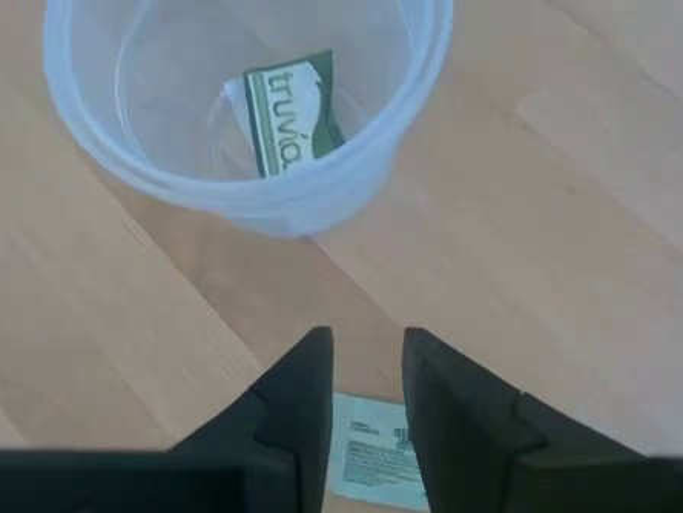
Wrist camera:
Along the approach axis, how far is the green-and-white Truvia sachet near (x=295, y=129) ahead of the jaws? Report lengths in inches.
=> 4.6 in
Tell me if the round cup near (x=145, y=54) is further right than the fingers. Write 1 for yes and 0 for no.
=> 0
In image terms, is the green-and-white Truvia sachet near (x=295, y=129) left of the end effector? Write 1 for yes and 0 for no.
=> 1
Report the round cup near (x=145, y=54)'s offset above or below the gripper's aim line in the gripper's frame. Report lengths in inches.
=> 2.6 in up
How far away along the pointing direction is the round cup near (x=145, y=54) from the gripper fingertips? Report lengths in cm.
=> 8.4 cm
